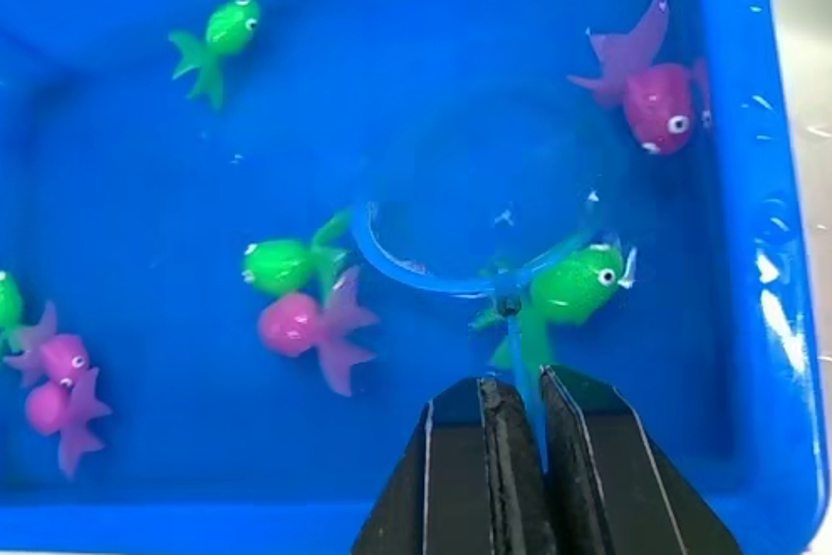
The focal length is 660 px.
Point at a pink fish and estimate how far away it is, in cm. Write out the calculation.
Location: (304, 327)
Edges: (305, 294), (347, 395)
Span in pixels = √((347 - 305)² + (395 - 294)²) = 109 px
Real span ≈ 3.1 cm
Distance = focal length × real span / span in pixels = 660 × 3.1 / 109 = 18.8 cm
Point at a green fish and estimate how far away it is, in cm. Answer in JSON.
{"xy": [577, 285], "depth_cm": 14.2}
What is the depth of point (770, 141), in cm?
10.9
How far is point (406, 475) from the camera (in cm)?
7.0
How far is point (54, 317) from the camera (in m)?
0.240
